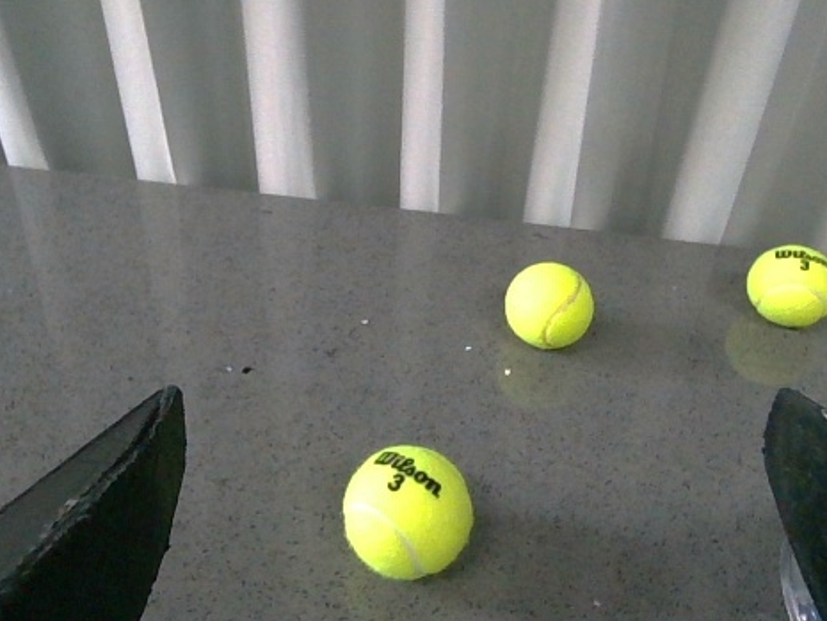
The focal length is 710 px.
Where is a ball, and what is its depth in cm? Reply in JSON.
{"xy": [408, 506], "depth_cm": 35.4}
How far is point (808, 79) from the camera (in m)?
0.622
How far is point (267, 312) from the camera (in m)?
0.586
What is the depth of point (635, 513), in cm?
42.4
